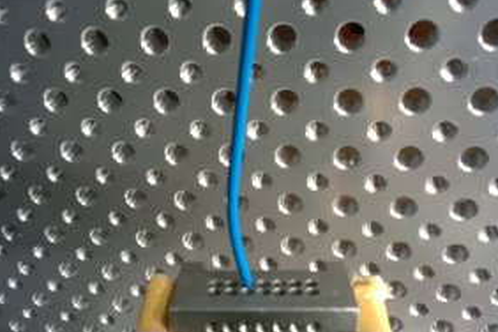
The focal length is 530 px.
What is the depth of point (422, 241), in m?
0.195
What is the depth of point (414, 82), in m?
0.161
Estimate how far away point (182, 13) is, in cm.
16.1
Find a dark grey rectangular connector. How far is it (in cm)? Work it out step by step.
Position in the image: (283, 316)
Opposite edges: (170, 309), (357, 309)
Span in pixels = 357 - 170 = 187 px
Real span ~ 3.9 cm
Depth = focal length * real span / span in pixels = 530 * 3.9 / 187 = 11.1 cm
